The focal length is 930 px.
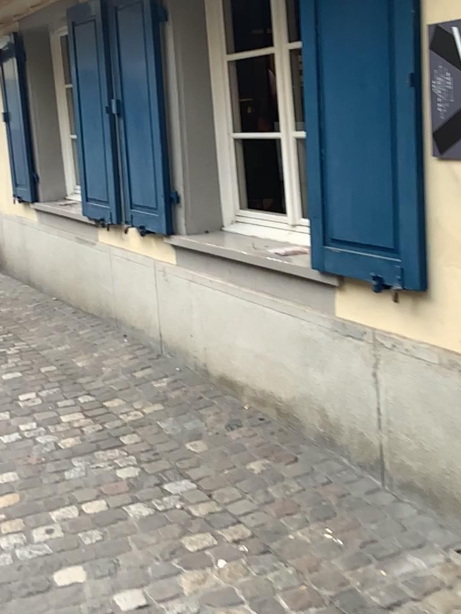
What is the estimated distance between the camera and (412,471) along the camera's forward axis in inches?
121

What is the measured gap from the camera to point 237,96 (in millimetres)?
4443

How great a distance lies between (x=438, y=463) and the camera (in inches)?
115

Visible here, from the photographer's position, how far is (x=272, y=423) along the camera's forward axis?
3815mm

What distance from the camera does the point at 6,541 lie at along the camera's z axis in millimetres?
3021

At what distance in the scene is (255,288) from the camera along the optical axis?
3875 mm

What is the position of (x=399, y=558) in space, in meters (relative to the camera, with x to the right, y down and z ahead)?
(0.48, 0.71, 2.78)

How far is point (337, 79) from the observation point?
3.02 m

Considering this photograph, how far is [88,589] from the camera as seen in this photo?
2712 millimetres

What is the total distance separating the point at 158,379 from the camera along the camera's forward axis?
450 centimetres

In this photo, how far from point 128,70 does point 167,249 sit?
0.94m

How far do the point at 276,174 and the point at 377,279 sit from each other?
162 centimetres

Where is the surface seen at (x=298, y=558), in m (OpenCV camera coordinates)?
(0.20, 0.73, 2.81)

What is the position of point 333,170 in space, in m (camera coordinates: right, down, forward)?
(0.35, -0.46, 3.12)
